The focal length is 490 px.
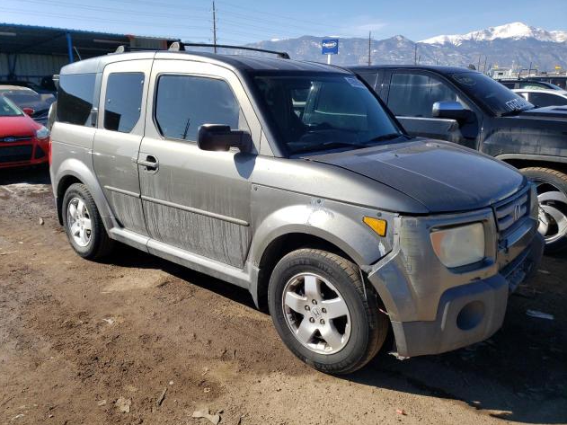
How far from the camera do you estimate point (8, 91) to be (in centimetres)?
1280

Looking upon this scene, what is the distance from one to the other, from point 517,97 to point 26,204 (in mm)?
7040

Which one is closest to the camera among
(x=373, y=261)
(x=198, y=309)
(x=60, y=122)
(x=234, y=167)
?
(x=373, y=261)

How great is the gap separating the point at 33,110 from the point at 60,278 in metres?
8.49

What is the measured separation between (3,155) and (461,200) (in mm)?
8502

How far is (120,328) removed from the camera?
3.68m

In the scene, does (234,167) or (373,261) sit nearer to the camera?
(373,261)

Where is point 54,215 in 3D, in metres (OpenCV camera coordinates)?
(-3.22, 0.04, 6.85)

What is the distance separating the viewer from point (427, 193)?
270 cm

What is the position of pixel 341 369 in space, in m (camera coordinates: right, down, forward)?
(0.35, 0.96, 2.96)

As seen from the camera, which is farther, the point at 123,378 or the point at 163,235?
the point at 163,235

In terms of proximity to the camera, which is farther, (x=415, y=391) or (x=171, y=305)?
(x=171, y=305)

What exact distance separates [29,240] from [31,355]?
2.84m

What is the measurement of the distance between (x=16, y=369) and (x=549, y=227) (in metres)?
5.05

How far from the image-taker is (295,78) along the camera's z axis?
3736 millimetres

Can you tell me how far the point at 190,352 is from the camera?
335 centimetres

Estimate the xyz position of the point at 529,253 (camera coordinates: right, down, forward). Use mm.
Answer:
(1686, 283, 3344)

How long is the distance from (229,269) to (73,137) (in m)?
2.41

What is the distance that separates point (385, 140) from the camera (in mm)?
3845

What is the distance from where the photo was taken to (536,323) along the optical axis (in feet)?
12.2

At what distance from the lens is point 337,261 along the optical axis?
2817 millimetres

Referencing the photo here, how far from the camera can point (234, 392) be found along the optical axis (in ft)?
9.61

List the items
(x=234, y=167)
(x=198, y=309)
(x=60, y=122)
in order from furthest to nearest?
(x=60, y=122) → (x=198, y=309) → (x=234, y=167)
